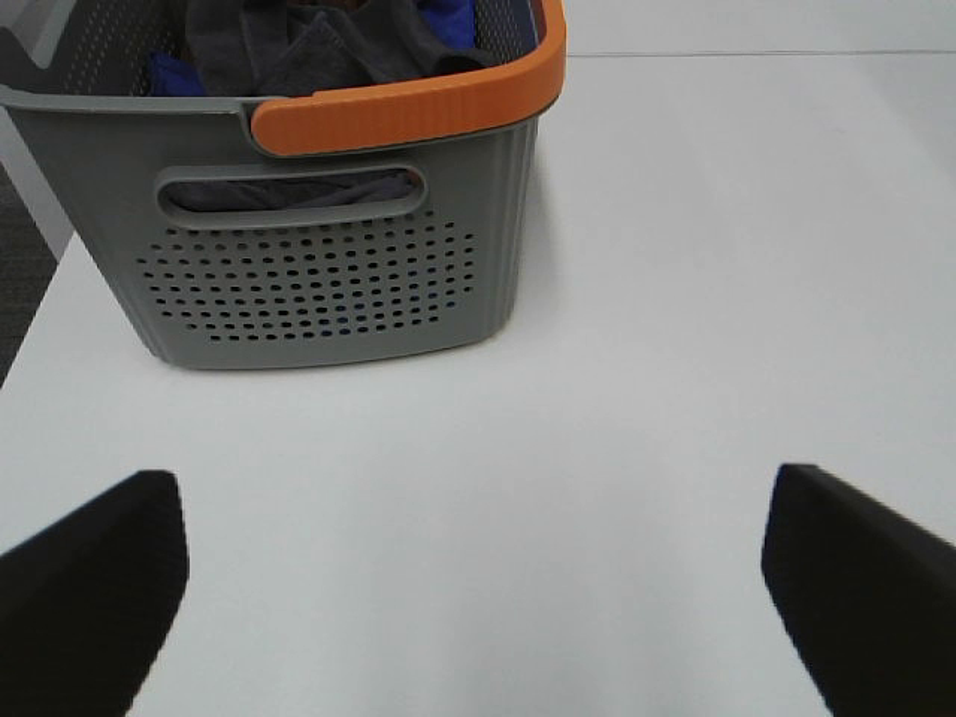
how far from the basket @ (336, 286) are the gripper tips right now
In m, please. I'd put it at 0.284 metres.
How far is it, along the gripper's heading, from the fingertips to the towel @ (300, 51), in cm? 38.8 centimetres from the fingertips.
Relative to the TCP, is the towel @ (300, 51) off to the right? No
